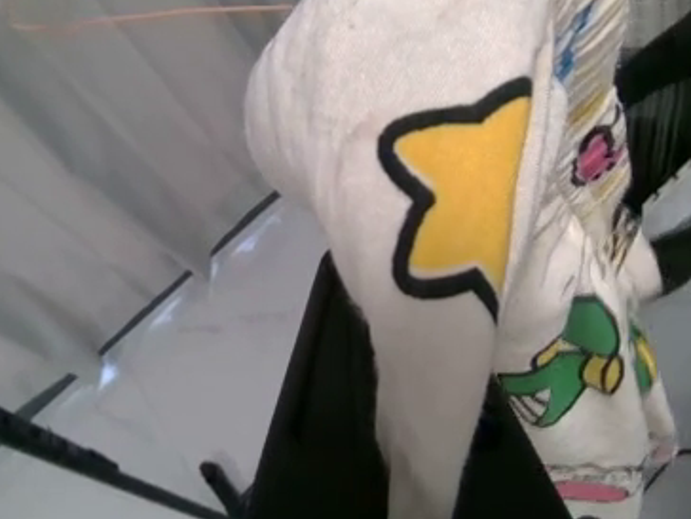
Let me know the depth of the spot at (59, 403).
[A] 3.2 ft [B] 5.2 ft [C] 1.9 ft [D] 1.2 ft
[B] 5.2 ft
What distance is the spot at (93, 56) from the camera at?
[A] 6.8 ft [B] 4.2 ft [C] 11.1 ft
[B] 4.2 ft
From where this photo was taken, how far away is the spot at (232, 40)?
[A] 6.7 ft [B] 4.7 ft
[B] 4.7 ft
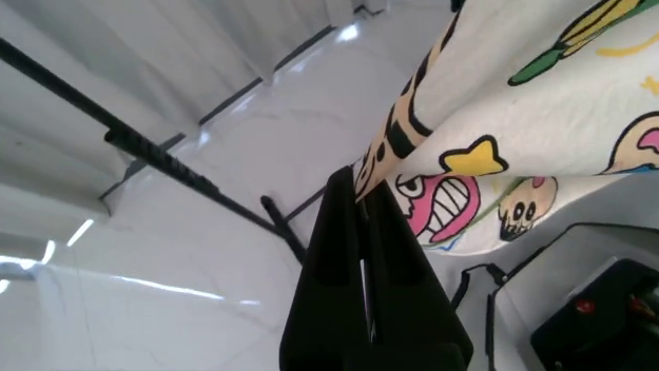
Let me know the depth of the spot at (240, 289).
[A] 3.8 ft [B] 7.2 ft
[A] 3.8 ft
What distance is the spot at (497, 337) from the camera at?
[A] 2.3 ft [B] 3.9 ft [C] 6.5 ft
[A] 2.3 ft
From where this photo was taken, how far away is the spot at (78, 231)?
[A] 7.8 ft [B] 4.6 ft [C] 13.2 ft
[B] 4.6 ft
